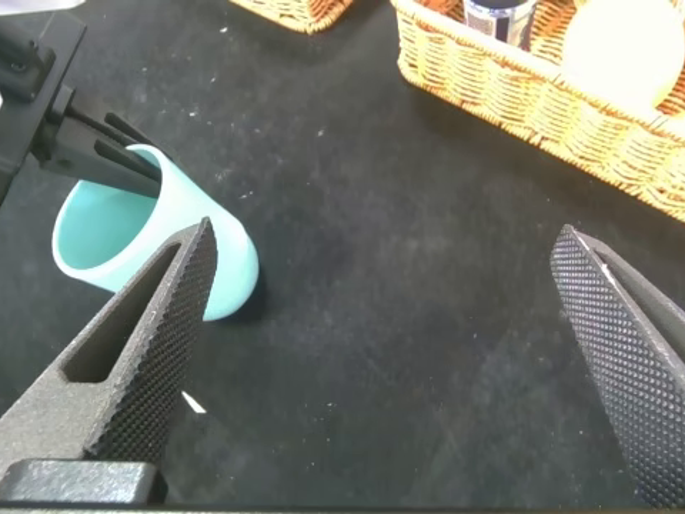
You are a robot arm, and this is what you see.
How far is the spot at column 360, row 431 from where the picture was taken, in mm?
About 266mm from the camera.
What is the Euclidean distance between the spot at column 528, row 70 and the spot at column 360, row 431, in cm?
Best guess: 23cm.
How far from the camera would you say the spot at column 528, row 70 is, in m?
The spot at column 528, row 70 sits about 0.26m away.
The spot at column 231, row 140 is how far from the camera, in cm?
It's roughly 36cm from the lens.
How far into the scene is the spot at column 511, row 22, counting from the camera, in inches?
11in or so.
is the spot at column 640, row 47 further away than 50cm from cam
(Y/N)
N
